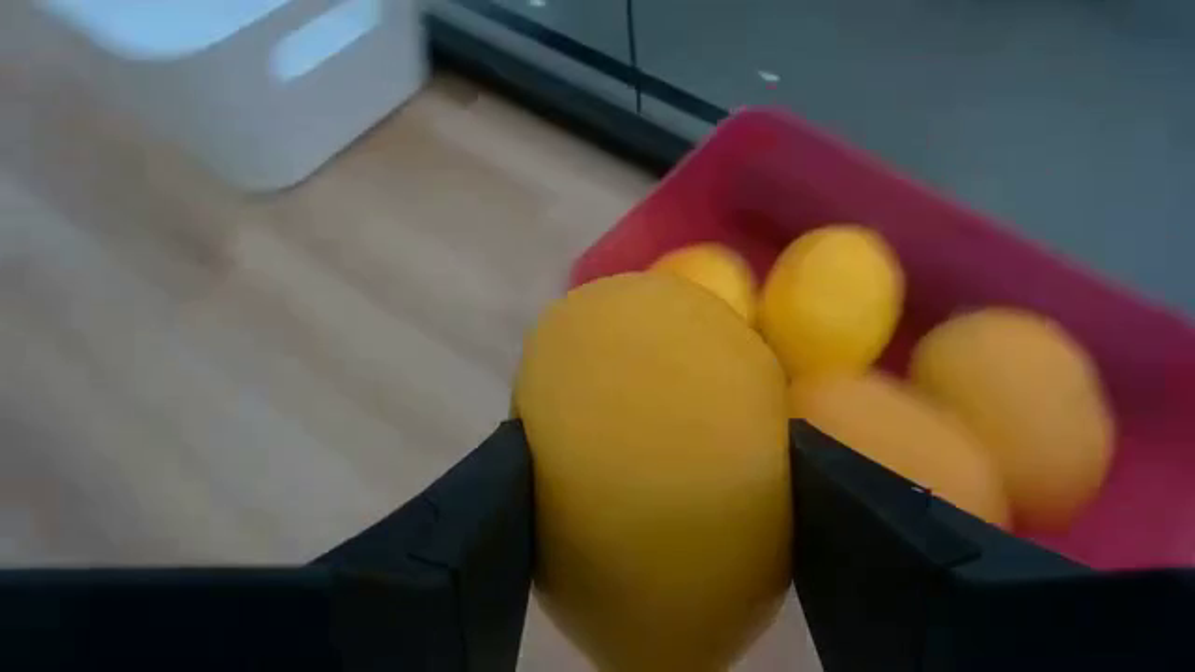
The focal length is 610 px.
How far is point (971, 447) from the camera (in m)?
0.178
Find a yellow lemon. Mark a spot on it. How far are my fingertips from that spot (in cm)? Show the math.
Where the fingertips would meet: at (661, 442), depth ~ 10.9 cm
Yellow lemon: at (831, 299), depth ~ 21.2 cm
Ahead = object depth - fingertip depth = 21.2 - 10.9 = 10.3 cm
Right of the fingertips ~ 7.0 cm
Down from the fingertips ~ -3.3 cm
Distance = sqrt(ahead**2 + right**2 + down**2) = sqrt(10.3**2 + 7.0**2 + (-3.3)**2) = 12.9 cm
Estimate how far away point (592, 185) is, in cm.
30.2
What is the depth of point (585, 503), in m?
0.086
